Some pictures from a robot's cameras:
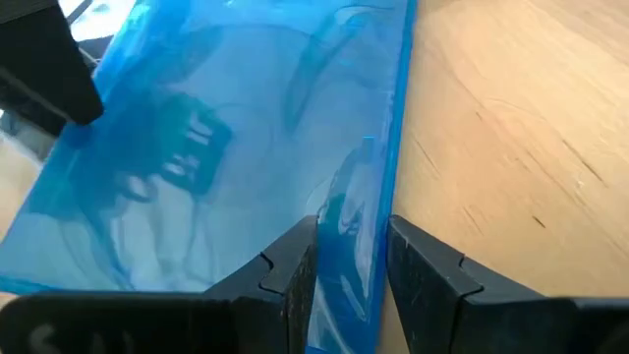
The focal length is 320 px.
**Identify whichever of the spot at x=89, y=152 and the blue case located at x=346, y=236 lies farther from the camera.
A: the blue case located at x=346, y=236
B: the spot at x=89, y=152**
B

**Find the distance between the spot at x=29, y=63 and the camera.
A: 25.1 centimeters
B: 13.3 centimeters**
B

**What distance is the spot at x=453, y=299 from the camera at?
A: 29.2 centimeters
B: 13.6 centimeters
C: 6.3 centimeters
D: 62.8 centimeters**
C

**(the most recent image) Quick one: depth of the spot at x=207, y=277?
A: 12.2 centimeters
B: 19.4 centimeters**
A

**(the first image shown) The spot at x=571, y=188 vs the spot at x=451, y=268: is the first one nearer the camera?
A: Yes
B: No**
B

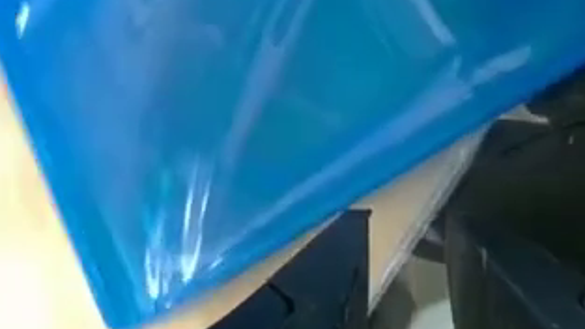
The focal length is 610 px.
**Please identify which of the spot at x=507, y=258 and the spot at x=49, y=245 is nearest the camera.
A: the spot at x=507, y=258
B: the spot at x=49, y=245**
A

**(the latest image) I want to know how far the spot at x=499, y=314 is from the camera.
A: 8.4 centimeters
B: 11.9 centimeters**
A

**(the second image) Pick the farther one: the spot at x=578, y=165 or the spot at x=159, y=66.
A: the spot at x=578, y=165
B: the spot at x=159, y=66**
B

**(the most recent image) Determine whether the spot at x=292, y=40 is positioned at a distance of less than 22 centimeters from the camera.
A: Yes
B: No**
A

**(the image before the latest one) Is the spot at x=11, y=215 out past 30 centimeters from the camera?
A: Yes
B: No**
B

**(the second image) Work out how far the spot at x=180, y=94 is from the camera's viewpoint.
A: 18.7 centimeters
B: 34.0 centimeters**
A

